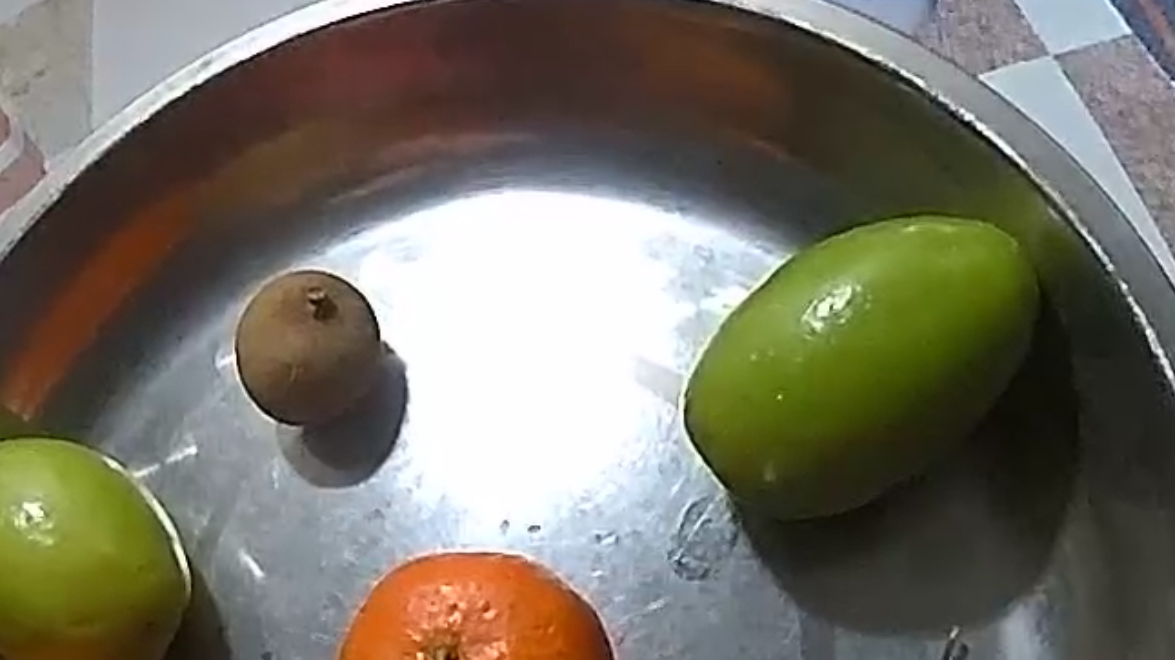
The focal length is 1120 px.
Suppose the image is mirrored across its horizontal midline. Is the round green fruit near column 59, row 559 then left or right of centre? Answer in JSON.
=> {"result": "left"}
Would nudging the camera leftward bring the round green fruit near column 59, row 559 closer to the middle of the view? Answer in JSON.
=> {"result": "yes"}
If you average the pixel positions of the longer oval green fruit near column 859, row 368 and the small brown round fruit near column 310, row 350, is the result to the left or right of the longer oval green fruit near column 859, row 368? Answer in JSON.
=> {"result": "left"}
If the camera rolled a full turn around its lens axis, which side of the image would the longer oval green fruit near column 859, row 368 be on, left or right? Answer in JSON.
=> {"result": "right"}
If something struck the small brown round fruit near column 310, row 350 on its left as seen in the photo, would the small brown round fruit near column 310, row 350 move toward the middle or the edge of the frame? Answer in JSON.
=> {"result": "the middle"}
